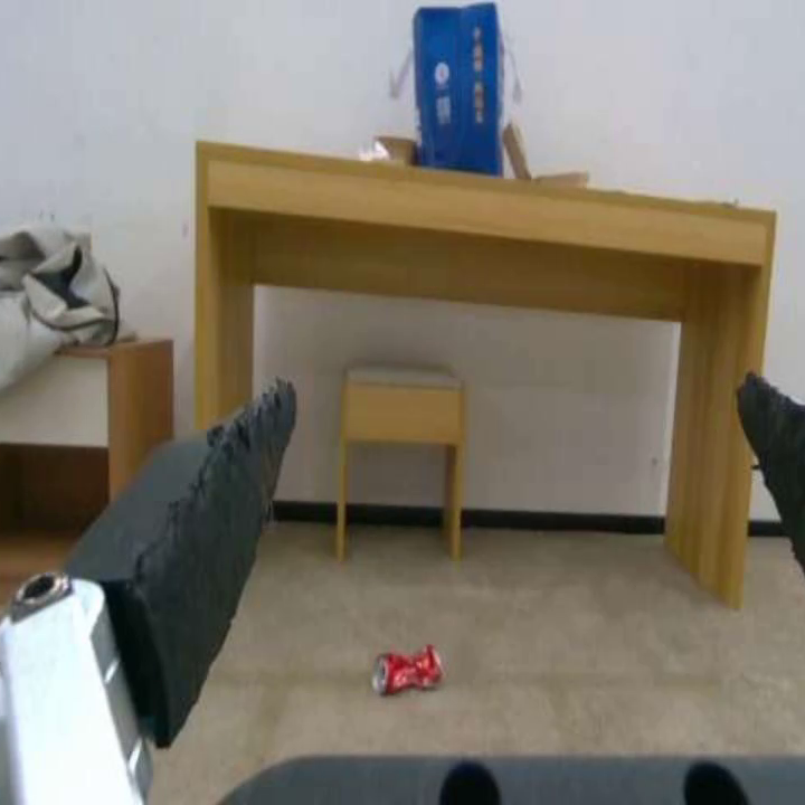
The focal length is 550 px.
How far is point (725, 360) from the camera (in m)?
1.487
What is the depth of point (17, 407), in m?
1.118
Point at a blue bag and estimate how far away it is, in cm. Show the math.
Position in the image: (458, 90)
Endpoints: (414, 90), (502, 89)
Size in the image = sqrt((502 - 414)^2 + (90 - 89)^2) = 88 px
Actual size: about 21.5 cm
Distance from the camera = focal length * actual size / size in the image = 550 * 21.5 / 88 = 134.4 cm
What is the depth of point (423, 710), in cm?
98.2
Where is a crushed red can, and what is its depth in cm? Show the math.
Position in the image: (408, 670)
Endpoints: (373, 677), (440, 665)
Size in the image = sqrt((440 - 373)^2 + (677 - 665)^2) = 68 px
Actual size: about 12.7 cm
Distance from the camera = focal length * actual size / size in the image = 550 * 12.7 / 68 = 102.7 cm
